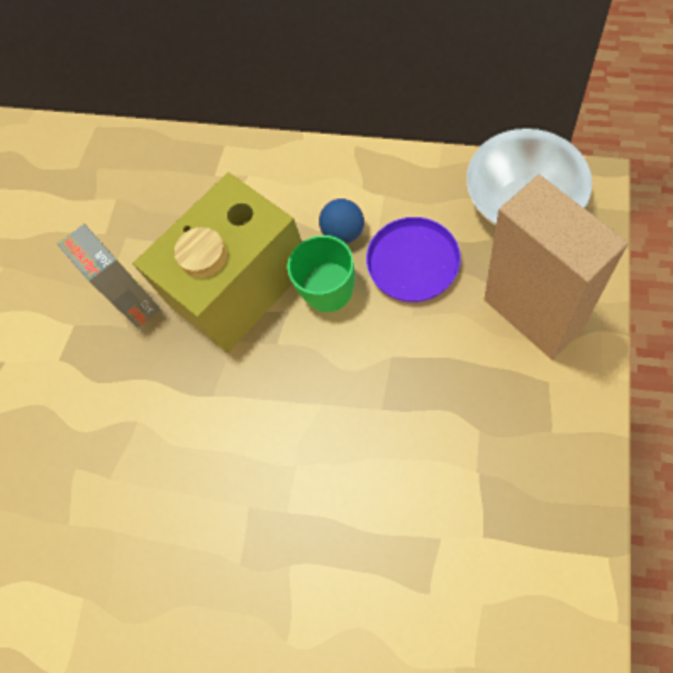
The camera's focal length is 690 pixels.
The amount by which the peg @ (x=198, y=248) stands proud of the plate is 1.3 cm.
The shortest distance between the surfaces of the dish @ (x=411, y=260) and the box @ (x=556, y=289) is 2.9 cm.
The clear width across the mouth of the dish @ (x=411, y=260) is 7.8 cm.
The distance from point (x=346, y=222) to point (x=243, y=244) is 9.5 cm.
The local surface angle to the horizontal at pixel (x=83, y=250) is 0 deg.
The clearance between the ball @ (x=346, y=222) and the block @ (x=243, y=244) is 2.3 cm.
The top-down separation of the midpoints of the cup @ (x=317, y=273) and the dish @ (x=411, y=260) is 7.7 cm.
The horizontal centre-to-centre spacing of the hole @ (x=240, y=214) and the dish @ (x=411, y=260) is 13.3 cm.
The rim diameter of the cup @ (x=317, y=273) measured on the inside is 4.9 cm.
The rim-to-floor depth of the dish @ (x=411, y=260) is 1.0 cm.
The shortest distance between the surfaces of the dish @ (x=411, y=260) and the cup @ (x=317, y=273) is 1.3 cm.
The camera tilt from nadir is 23 deg.
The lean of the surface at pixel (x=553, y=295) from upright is 0 deg.
